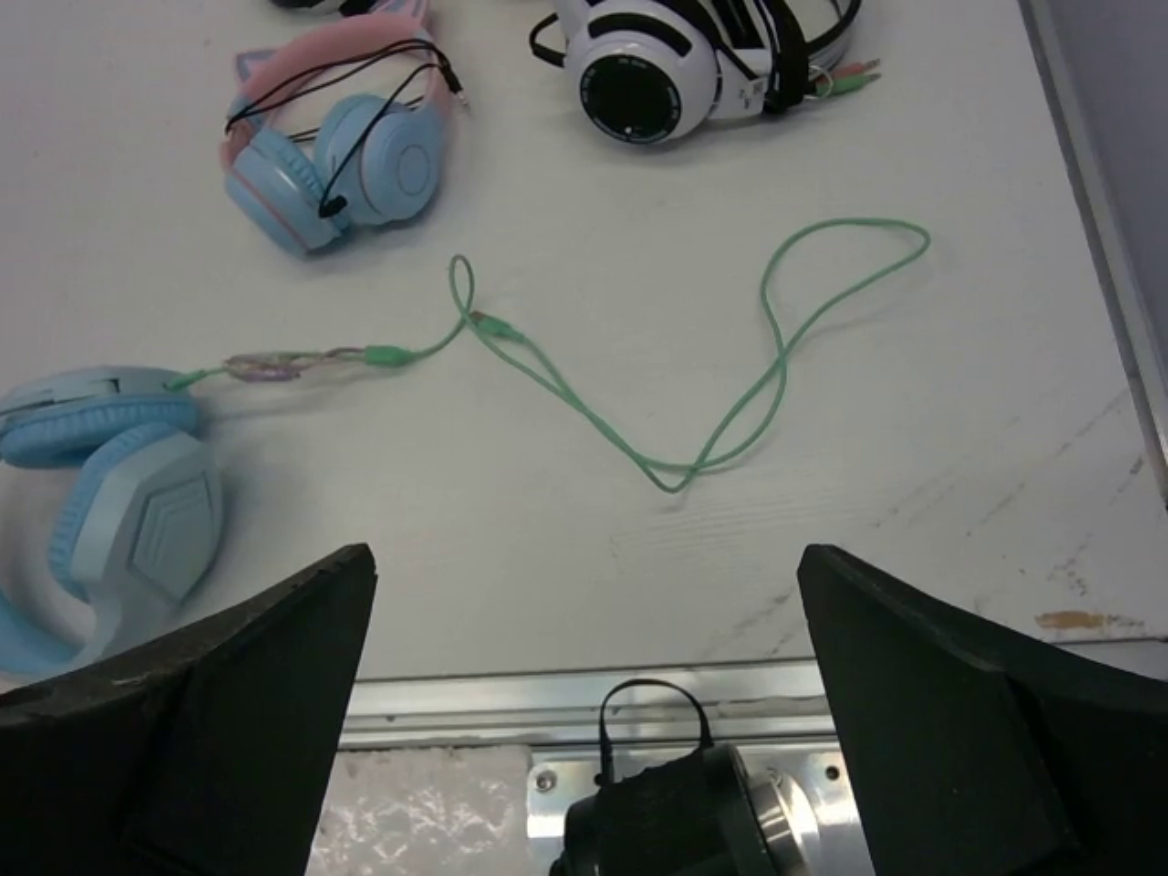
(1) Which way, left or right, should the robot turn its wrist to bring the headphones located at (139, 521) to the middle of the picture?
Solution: left
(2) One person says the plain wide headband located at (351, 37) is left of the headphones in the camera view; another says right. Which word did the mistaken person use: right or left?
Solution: left
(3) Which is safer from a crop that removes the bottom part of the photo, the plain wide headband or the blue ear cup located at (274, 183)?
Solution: the plain wide headband
